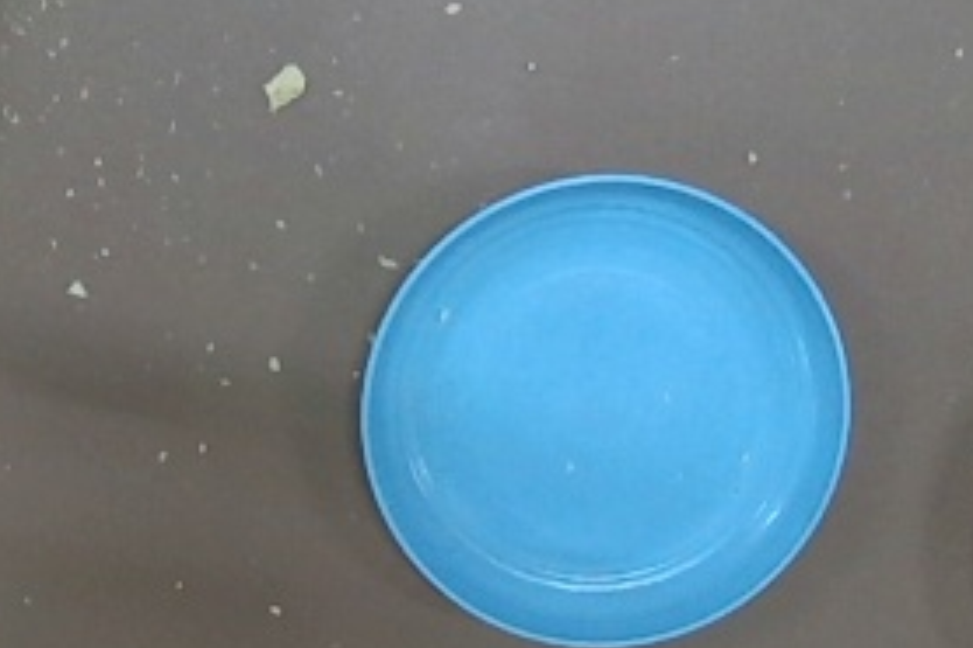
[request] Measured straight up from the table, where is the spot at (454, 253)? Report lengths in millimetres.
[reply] 15
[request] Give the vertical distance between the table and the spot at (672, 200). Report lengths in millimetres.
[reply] 17
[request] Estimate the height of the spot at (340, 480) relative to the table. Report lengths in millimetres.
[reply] 0
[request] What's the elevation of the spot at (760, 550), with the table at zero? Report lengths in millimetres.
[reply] 15
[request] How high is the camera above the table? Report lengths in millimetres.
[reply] 564
